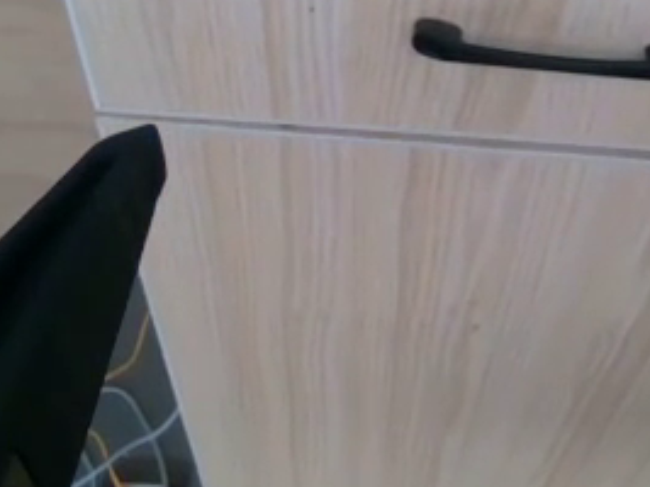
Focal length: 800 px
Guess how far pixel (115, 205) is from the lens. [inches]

4.4

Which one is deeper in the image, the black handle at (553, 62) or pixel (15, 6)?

pixel (15, 6)

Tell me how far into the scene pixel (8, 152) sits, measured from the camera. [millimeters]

1151

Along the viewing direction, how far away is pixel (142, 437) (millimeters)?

1158

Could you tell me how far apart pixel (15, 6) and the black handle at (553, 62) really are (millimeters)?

774

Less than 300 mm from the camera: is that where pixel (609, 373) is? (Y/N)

N

